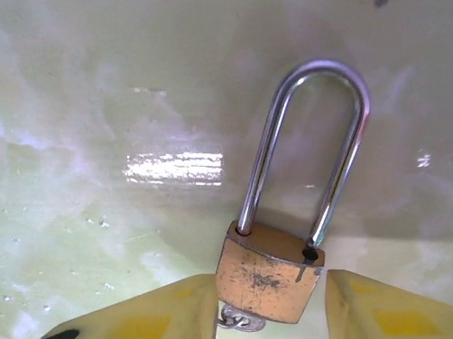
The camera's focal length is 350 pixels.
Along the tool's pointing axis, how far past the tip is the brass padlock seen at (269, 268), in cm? 0.9 cm
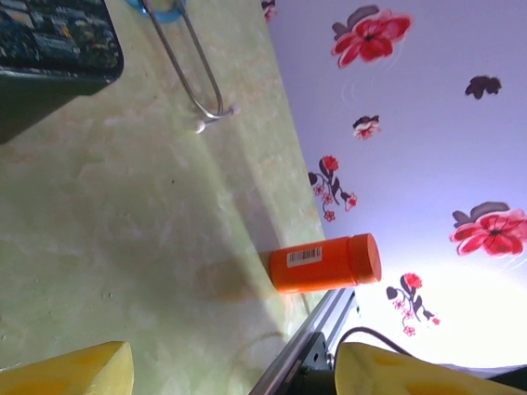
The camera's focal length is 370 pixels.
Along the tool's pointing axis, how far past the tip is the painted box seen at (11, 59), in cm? 4.9 cm
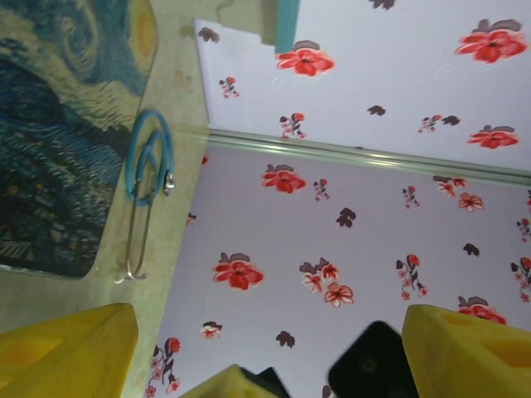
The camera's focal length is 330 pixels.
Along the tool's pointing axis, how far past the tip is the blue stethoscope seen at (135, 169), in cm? 31.2 cm
